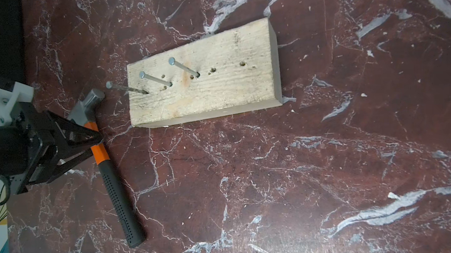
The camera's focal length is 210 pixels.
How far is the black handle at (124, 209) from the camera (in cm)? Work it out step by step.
True size ≈ 13.7 cm
Edge pixels: (105, 160), (138, 244)
Size in the image = √((138 - 105)² + (244 - 160)²) = 90 px
Distance from the camera = focal length · true size / size in the image = 210 · 13.7 / 90 = 32.0 cm
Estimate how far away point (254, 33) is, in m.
0.220
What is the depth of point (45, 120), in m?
0.262
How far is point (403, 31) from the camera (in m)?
0.208
